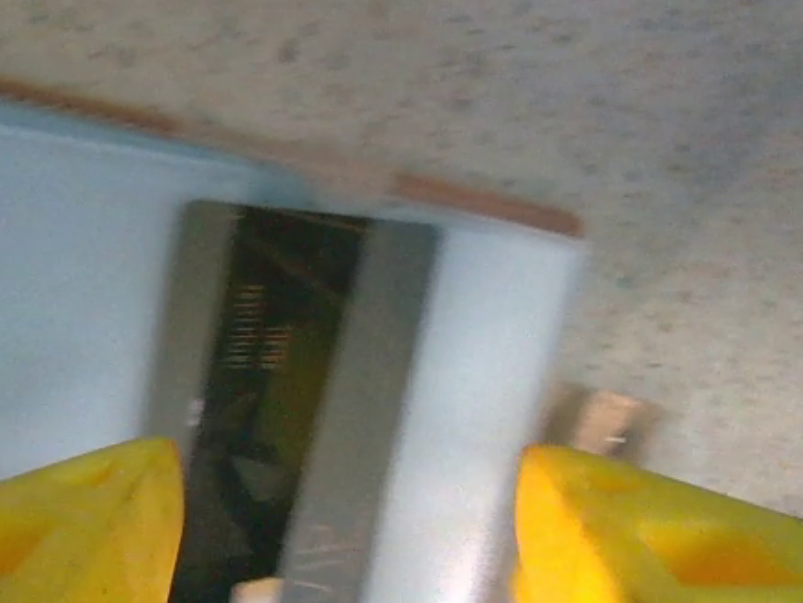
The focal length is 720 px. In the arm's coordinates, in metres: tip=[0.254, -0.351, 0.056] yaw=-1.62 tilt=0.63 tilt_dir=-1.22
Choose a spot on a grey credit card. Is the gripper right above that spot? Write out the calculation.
Grey credit card: at (293, 307)
Spot straight below the gripper: (231, 378)
Gap right in the image ≈ 0.011 m
Gap up in the image ≈ 0.011 m
Image right, in the arm's axes = (cos(yaw), sin(yaw)) = (cos(-1.62), sin(-1.62)) = (-0.049, -0.999)
Image up, in the arm's axes = (-sin(yaw), cos(yaw)) = (0.999, -0.049)
Move = gap right × image right + gap up × image up = 0.011 × (-0.049, -0.999) + 0.011 × (0.999, -0.049) = (0.010, -0.012) m
Goal = tip + move = (0.254, -0.351) + (0.010, -0.012) = (0.264, -0.363) m
Distance to move = √(0.010² + (-0.012)²) = 0.016 m
Lined up (within 0.02 m)? 0.016 < 0.02, so yes
